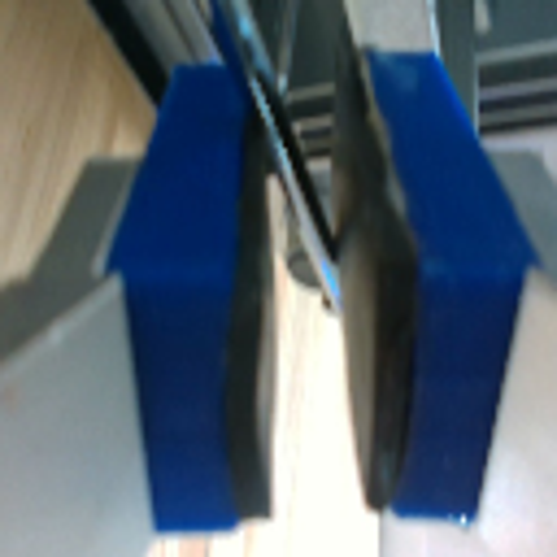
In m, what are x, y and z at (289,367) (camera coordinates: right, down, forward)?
(0.007, 0.044, 0.345)

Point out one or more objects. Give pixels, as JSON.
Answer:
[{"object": "handle", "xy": [280, 154]}]

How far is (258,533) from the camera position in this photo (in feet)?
0.985

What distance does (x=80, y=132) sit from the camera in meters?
0.169

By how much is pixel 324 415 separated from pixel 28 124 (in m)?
0.298

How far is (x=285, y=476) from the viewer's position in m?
0.336

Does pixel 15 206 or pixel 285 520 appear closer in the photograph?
pixel 15 206

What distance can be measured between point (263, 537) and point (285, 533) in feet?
0.106

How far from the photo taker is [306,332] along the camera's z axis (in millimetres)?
378

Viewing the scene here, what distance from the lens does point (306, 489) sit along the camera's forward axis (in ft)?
1.214

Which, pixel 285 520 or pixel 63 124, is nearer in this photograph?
pixel 63 124

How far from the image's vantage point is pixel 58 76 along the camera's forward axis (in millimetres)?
162

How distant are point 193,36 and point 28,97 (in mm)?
66

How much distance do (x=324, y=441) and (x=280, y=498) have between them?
0.274 ft

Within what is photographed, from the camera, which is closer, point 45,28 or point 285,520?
point 45,28

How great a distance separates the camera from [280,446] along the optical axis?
1.084ft

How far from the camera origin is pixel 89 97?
0.173 meters

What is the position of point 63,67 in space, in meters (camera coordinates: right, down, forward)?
(-0.065, -0.047, 0.164)
